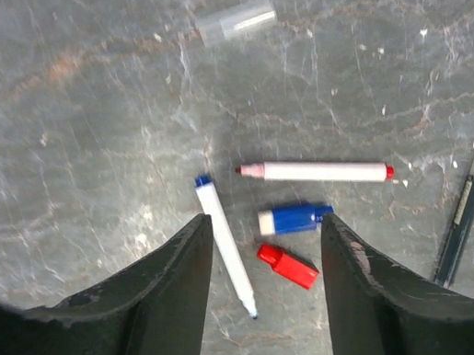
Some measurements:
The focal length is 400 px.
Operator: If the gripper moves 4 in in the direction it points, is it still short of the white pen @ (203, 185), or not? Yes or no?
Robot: No
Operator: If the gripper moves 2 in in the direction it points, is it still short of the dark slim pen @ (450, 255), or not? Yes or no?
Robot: No
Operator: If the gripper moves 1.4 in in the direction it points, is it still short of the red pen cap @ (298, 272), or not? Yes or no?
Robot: No
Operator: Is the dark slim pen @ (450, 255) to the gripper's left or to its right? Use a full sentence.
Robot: To center on the dark slim pen @ (450, 255), the arm must translate right.
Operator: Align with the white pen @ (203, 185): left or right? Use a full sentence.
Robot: The side of the gripper that the white pen @ (203, 185) is on is the left.
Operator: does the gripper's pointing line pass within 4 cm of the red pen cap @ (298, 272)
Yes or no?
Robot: No
